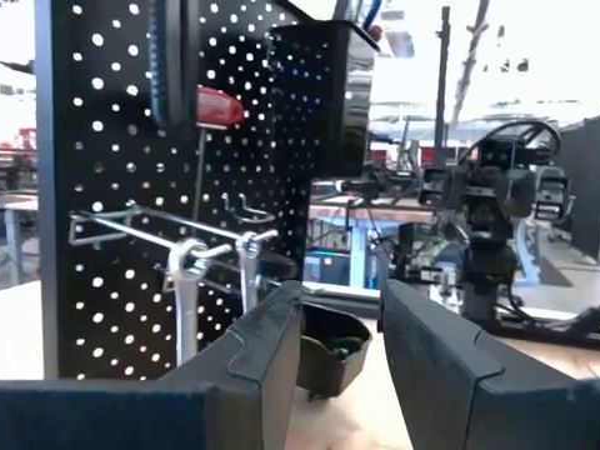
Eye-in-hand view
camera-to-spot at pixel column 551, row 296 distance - 3.30 m
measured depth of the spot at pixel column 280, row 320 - 0.08 m
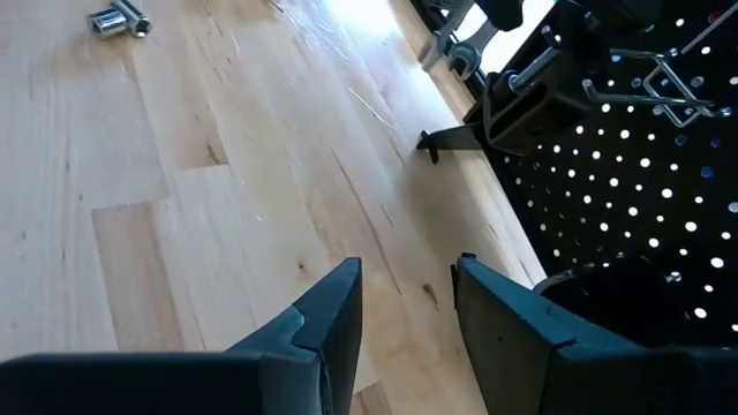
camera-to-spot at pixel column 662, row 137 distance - 0.25 m
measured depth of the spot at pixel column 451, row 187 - 0.37 m
